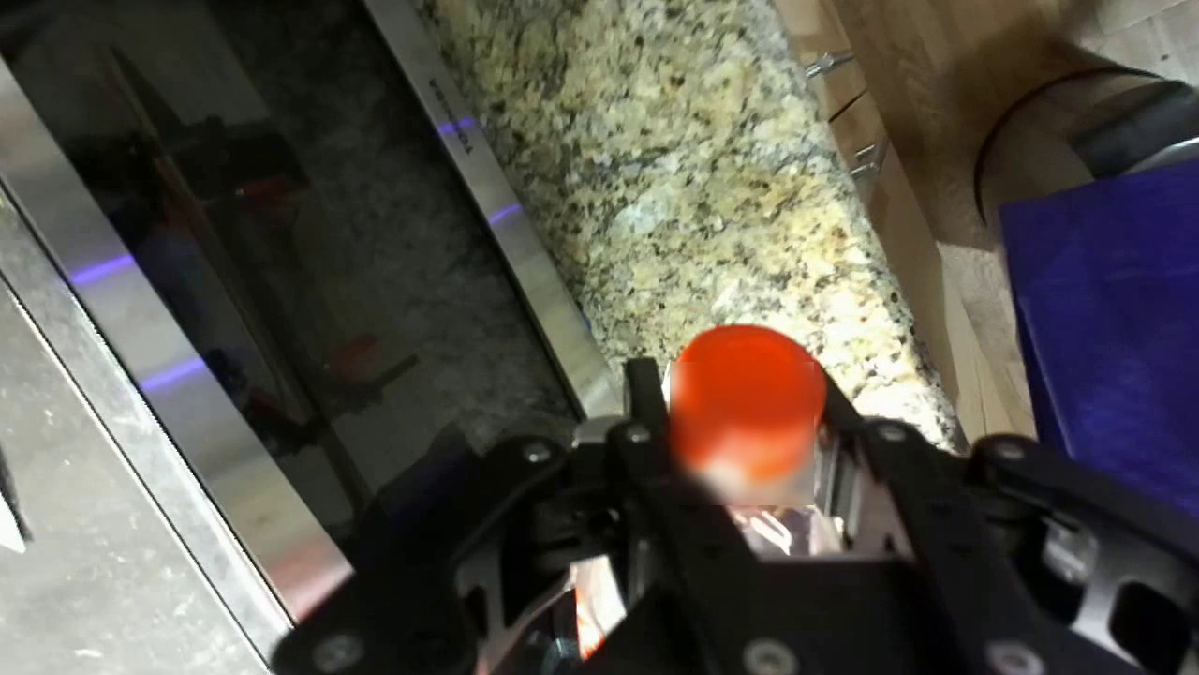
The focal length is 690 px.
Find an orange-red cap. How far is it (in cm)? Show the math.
Location: (747, 378)
Opposite edges: (670, 384), (820, 420)
Apparent size = √((820 - 670)² + (420 - 384)²) = 154 px
Actual size ≈ 3.2 cm
Distance from the camera = focal length × actual size / apparent size = 690 × 3.2 / 154 = 14.3 cm
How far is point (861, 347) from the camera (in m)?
0.419
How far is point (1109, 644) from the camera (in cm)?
10.3
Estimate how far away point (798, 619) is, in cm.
7.6
